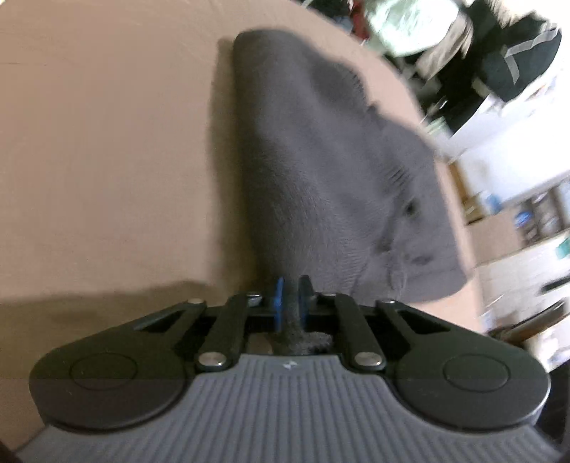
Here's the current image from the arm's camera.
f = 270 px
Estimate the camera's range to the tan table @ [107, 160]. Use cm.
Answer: Its depth is about 15.2 cm.
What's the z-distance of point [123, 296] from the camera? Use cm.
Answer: The depth is 13.6 cm.
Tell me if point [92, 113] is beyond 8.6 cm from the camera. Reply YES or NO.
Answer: YES
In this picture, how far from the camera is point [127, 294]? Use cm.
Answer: Roughly 13.8 cm from the viewpoint.
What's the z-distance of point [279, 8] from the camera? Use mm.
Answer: 375 mm from the camera.
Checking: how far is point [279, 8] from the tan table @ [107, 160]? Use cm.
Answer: 45.2 cm or so.
